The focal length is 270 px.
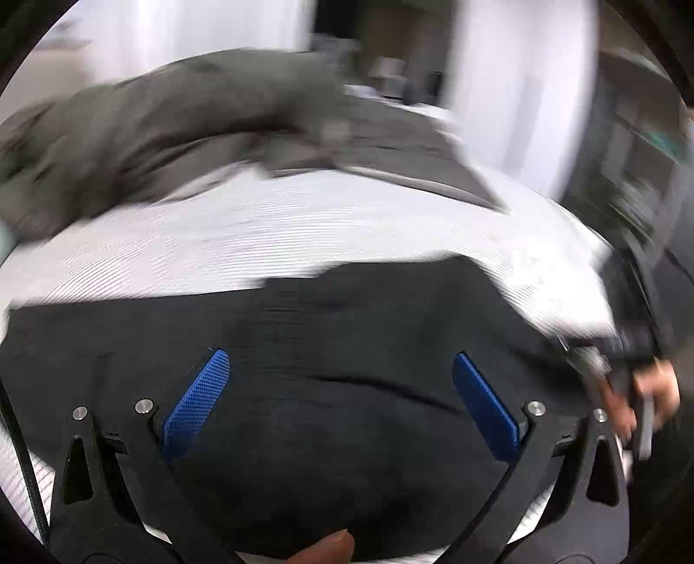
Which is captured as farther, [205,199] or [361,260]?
[205,199]

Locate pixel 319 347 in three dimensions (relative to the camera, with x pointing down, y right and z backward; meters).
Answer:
(0.051, -0.015, -0.213)

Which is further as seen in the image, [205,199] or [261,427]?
[205,199]

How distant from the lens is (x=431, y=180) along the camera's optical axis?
2.068 ft

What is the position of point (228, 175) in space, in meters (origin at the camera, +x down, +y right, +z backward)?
(-0.251, -0.253, -0.560)

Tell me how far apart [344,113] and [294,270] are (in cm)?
58.1

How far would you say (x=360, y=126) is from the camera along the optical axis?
0.794 m

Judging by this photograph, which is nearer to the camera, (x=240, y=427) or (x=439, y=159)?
(x=240, y=427)

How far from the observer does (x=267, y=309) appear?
24.9cm

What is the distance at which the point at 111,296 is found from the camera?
241 mm

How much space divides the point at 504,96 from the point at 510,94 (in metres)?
0.071

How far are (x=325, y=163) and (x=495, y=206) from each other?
458mm

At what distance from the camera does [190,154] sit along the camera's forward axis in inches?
19.27

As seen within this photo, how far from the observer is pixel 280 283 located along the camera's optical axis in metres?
0.281

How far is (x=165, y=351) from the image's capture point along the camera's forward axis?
194 mm

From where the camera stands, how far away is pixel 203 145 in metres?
0.517

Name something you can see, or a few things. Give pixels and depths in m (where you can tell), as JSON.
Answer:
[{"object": "crumpled grey quilt", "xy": [174, 130], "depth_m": 0.436}, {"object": "black pants", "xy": [347, 330]}]

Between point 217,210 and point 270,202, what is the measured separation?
0.329 ft
